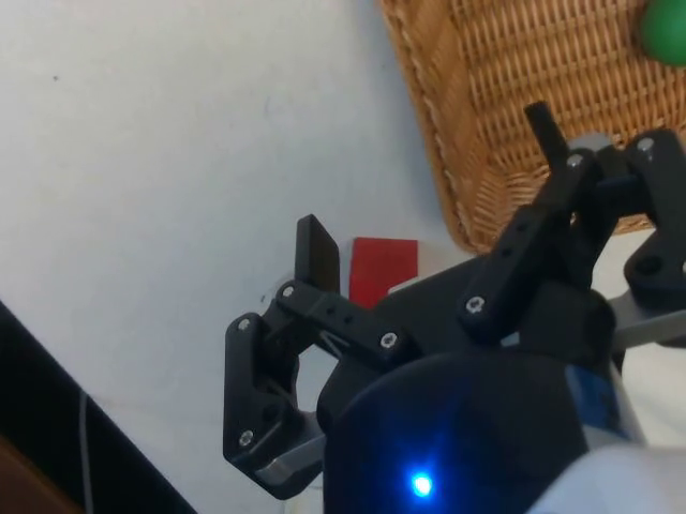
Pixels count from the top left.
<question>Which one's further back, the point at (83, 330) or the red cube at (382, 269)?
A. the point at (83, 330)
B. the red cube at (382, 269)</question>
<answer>A</answer>
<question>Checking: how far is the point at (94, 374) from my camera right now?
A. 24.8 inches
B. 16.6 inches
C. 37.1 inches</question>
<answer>A</answer>
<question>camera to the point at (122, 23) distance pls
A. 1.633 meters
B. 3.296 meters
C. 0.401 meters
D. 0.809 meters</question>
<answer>C</answer>
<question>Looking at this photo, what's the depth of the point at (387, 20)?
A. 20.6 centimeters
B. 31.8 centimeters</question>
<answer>B</answer>
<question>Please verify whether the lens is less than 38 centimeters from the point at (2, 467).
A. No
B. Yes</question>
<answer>A</answer>
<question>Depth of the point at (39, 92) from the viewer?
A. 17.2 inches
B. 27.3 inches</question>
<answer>A</answer>
